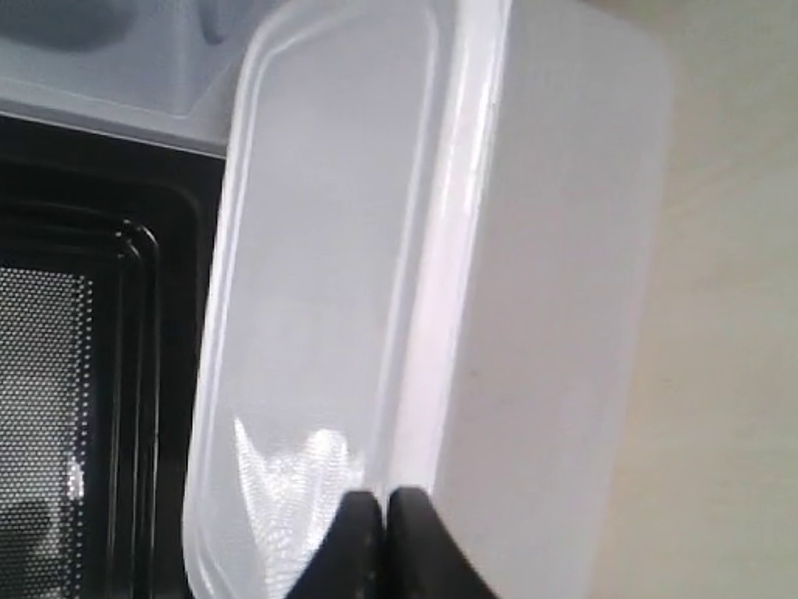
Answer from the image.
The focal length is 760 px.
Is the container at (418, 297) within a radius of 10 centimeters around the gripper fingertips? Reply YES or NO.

YES.

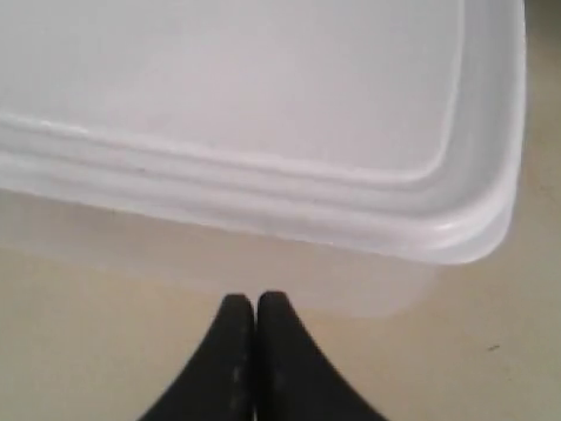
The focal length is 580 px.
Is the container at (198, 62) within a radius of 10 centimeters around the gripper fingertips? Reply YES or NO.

YES.

